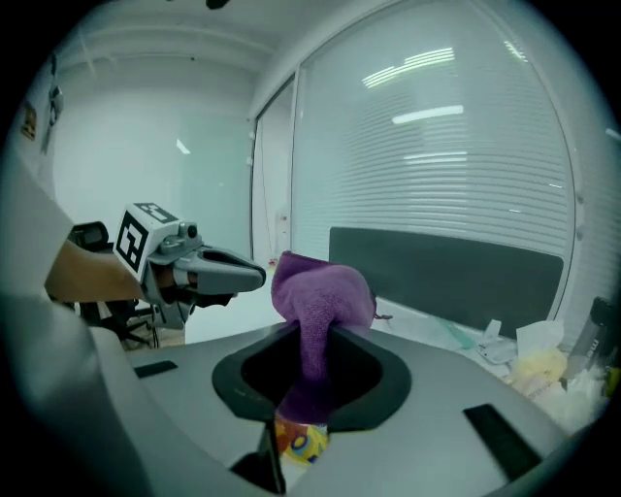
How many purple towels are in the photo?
There is one purple towel.
How far do you reckon the point at (252, 298) is from the point at (375, 202)? Measure in cm. Roughly is fine.
The Euclidean distance from the point at (252, 298) to the point at (375, 202) measures 58 cm.
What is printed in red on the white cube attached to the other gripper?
The pattern on the white cube is black, not red.
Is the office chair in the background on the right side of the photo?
No, it's on the left.
